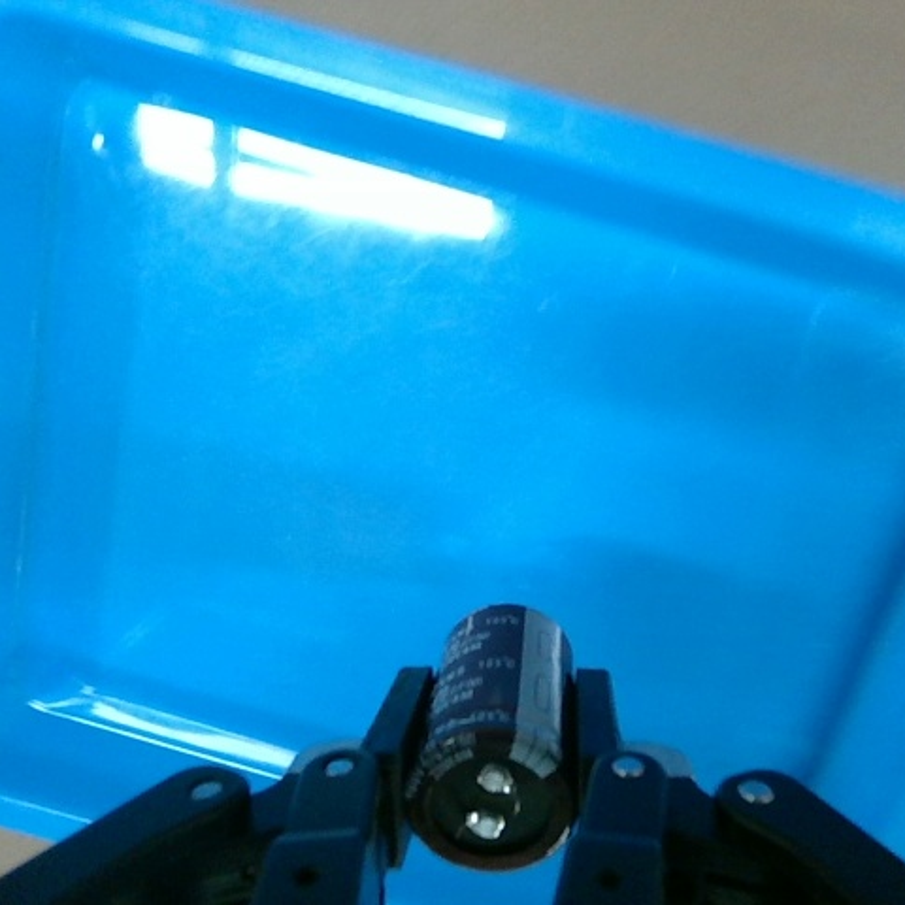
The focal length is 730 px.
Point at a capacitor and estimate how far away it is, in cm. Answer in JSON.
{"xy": [489, 787], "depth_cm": 12.4}
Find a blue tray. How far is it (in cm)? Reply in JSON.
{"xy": [345, 344], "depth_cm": 22.4}
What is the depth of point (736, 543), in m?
0.234
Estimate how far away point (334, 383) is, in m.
0.228
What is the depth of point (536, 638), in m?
0.156
